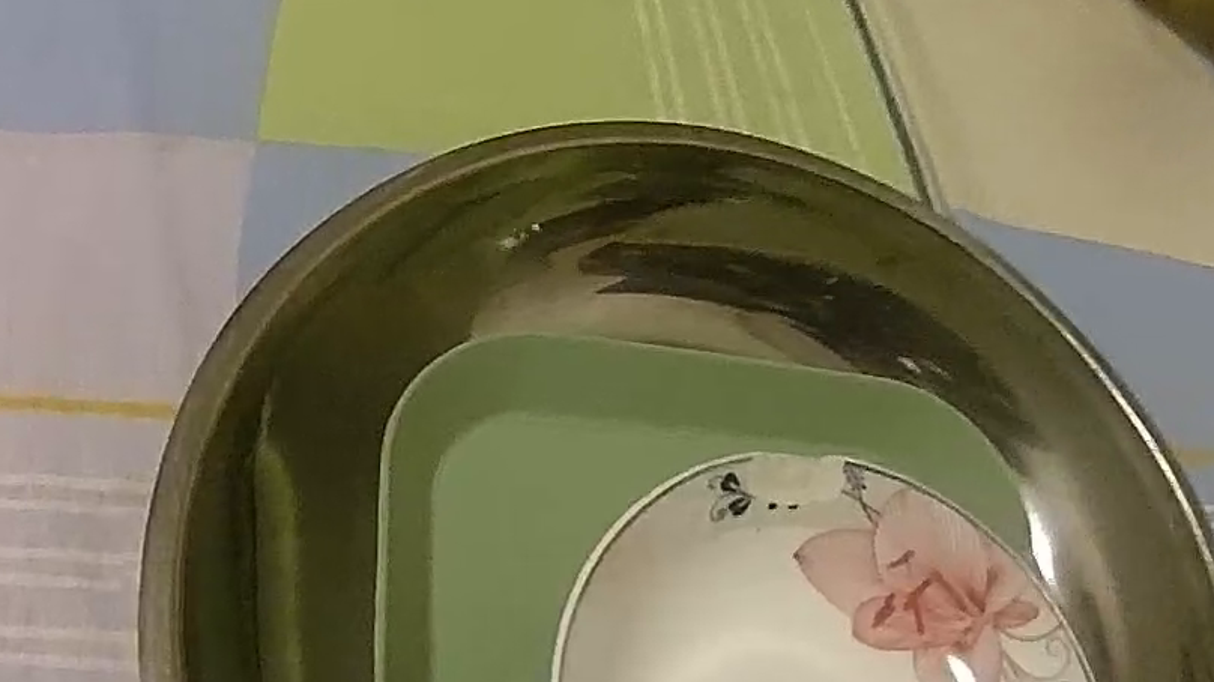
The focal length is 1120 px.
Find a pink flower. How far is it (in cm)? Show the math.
Position in the image: (924, 582)
Edges: (880, 649), (972, 524)
Apparent size = √((972 − 880)² + (649 − 524)²) = 155 px
Real size ≈ 2.9 cm
Distance from the camera = focal length × real size ÷ apparent size = 1120 × 2.9 ÷ 155 = 21.0 cm
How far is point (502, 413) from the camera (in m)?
0.215
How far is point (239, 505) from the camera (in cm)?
16.8
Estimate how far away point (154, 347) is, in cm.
20.8
